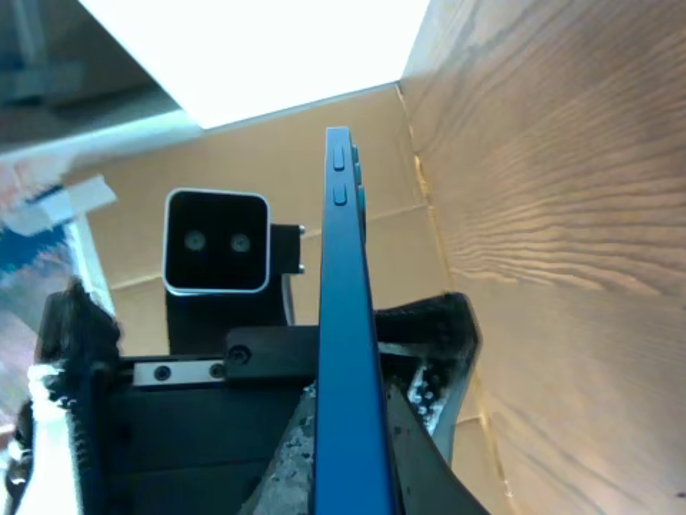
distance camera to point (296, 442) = 7.1 cm
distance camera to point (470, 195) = 58.8 cm
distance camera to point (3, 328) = 77.4 cm
